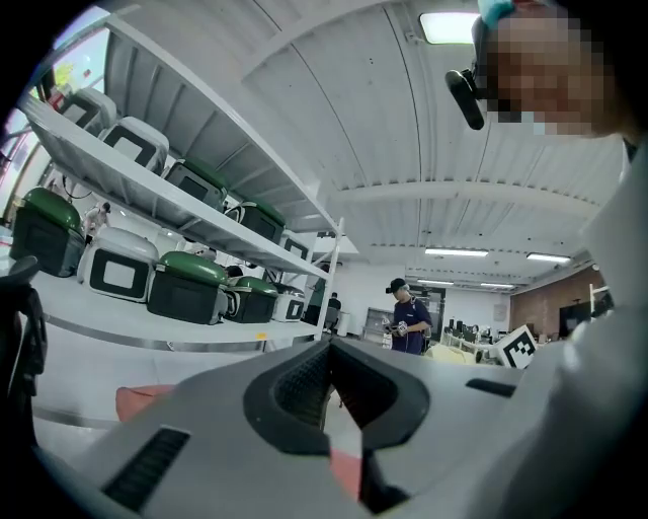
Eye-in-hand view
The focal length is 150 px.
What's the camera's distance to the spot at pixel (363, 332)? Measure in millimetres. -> Roughly 4406 mm.
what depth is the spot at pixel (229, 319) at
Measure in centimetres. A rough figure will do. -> Roughly 66 cm.
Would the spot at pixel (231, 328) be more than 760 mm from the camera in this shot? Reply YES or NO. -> NO.
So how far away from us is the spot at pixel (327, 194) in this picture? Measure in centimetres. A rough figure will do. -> Roughly 201 cm.
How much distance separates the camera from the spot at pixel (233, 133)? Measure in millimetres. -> Roughly 535 mm.
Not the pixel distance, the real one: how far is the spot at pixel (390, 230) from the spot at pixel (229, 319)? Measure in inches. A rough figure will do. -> Roughly 125 in.
